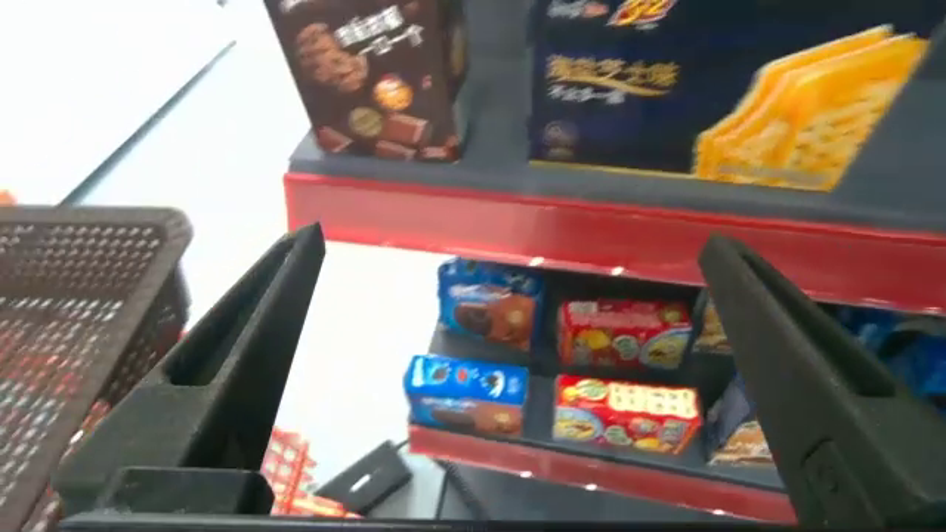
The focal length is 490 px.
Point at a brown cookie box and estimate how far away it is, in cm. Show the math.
Pixel: (376, 74)
Opposite edges: (294, 81), (458, 81)
Size in the image = 458 - 294 = 164 px
Real size: about 8.8 cm
Depth = focal length * real size / size in the image = 490 * 8.8 / 164 = 26.3 cm
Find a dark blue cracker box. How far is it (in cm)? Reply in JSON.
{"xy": [723, 89], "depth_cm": 22.0}
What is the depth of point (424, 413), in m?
0.567
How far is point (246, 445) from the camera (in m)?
0.085
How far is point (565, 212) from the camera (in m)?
0.255
